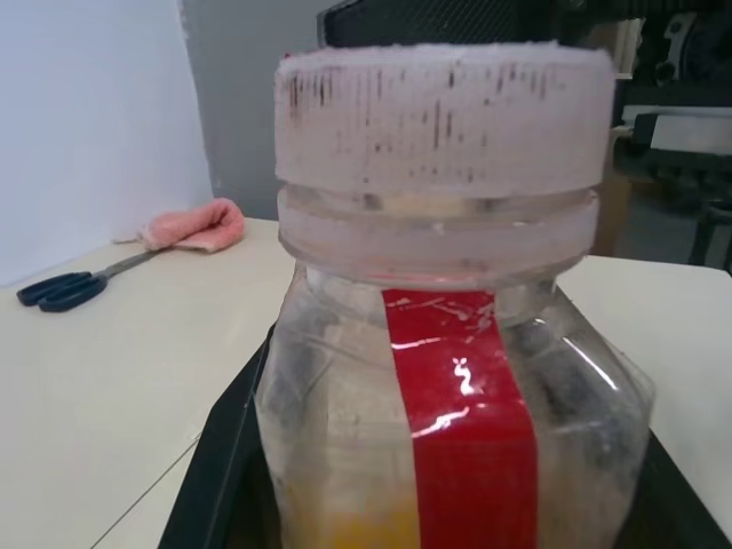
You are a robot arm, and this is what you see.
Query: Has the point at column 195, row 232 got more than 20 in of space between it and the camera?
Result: Yes.
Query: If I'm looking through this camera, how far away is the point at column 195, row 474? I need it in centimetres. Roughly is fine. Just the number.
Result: 6
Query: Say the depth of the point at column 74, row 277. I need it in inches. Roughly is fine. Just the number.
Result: 20
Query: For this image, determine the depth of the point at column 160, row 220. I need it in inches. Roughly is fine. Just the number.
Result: 24
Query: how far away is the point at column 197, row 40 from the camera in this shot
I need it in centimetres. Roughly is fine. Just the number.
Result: 71
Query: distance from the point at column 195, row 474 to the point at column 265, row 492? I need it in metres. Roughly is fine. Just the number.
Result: 0.01
